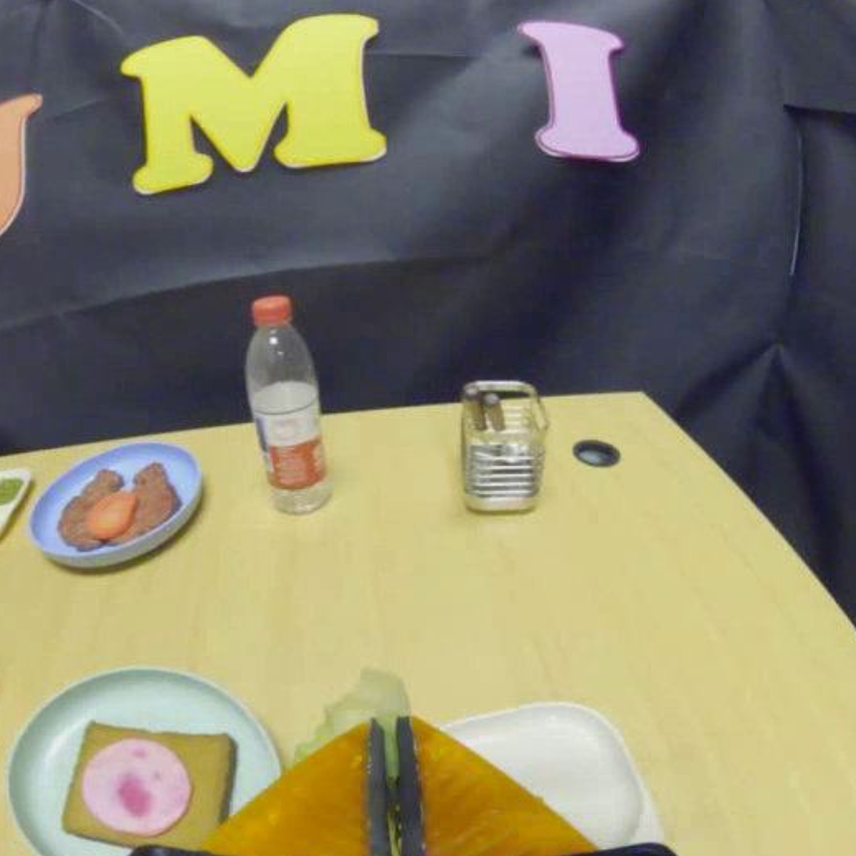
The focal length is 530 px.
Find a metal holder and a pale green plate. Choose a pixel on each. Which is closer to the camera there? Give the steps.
Metal holder: pixel (503, 447), depth ≈ 48.3 cm
Pale green plate: pixel (42, 749), depth ≈ 26.2 cm
Compare the depths: 26.2 < 48.3
Closer: pale green plate
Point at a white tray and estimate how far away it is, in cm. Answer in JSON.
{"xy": [559, 764], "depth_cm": 27.4}
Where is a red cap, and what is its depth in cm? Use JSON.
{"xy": [273, 311], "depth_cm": 39.7}
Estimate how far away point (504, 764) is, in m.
0.279
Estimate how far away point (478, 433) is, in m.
0.471
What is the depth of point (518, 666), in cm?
35.2
